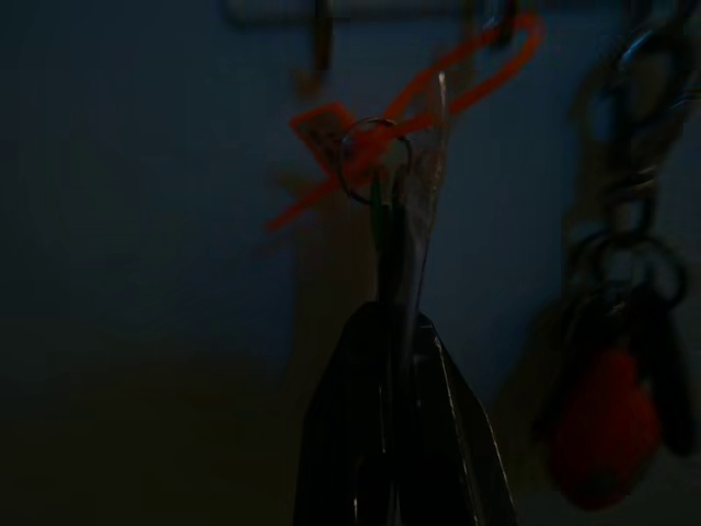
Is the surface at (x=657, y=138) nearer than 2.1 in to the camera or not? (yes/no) no
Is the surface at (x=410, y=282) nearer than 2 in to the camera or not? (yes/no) no
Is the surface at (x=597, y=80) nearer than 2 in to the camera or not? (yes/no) no
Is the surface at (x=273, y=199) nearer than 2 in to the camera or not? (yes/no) no
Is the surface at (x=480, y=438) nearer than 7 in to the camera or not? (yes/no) yes
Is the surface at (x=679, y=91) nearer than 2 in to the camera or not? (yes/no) no
